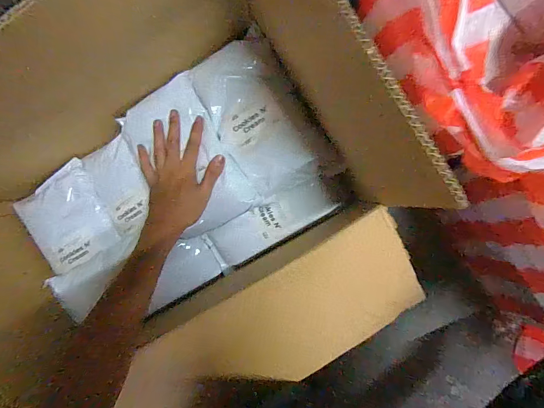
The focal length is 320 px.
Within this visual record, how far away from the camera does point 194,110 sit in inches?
20.15

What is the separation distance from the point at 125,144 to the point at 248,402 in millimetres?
452

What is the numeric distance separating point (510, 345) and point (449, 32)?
574mm

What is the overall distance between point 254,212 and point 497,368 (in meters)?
0.515

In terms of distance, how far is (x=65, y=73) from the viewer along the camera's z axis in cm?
68.3

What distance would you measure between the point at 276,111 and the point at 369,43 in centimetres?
27.9

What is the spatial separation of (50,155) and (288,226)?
545 mm

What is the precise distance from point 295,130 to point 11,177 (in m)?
0.545

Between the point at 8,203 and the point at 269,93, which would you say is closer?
the point at 269,93

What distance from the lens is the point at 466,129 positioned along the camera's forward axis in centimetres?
25.5

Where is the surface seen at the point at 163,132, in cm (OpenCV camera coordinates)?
(-17.5, -11.5, 51.2)

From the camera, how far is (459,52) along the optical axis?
25.7cm

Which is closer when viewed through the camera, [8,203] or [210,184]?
[210,184]

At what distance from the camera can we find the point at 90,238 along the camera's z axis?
581mm

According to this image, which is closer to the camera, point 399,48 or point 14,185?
point 399,48

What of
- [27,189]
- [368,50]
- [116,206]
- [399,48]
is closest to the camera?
[368,50]

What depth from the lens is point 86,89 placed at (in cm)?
74.1

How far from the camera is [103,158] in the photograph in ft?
1.877

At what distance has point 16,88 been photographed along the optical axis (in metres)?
0.543

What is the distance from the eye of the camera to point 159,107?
0.517 m

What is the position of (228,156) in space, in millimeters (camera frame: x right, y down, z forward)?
(-69, -74, 502)

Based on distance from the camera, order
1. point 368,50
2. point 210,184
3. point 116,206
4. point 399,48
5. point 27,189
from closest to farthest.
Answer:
point 368,50 < point 399,48 < point 210,184 < point 116,206 < point 27,189

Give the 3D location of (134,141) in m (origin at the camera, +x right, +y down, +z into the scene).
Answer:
(-0.229, -0.104, 0.527)
